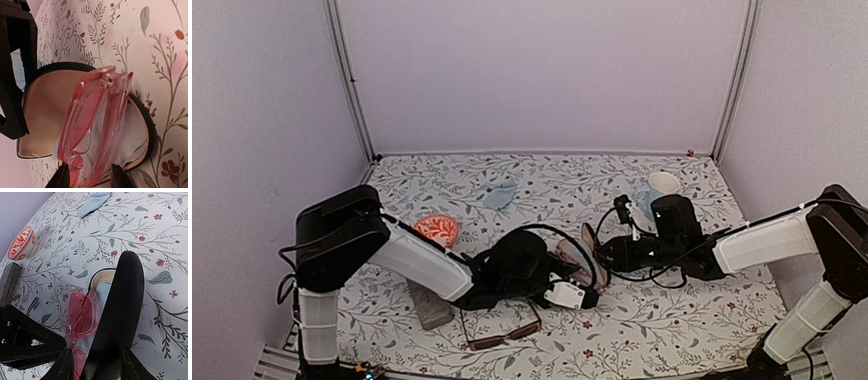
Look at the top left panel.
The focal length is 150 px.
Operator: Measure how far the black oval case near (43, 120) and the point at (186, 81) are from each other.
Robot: 11.7 cm
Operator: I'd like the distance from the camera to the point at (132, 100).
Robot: 11.2 cm
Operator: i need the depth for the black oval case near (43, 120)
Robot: 12.6 cm
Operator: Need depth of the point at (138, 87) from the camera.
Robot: 11.4 cm
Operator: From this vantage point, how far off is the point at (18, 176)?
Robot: 45.2 cm
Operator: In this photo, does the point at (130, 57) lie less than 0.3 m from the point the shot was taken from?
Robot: yes
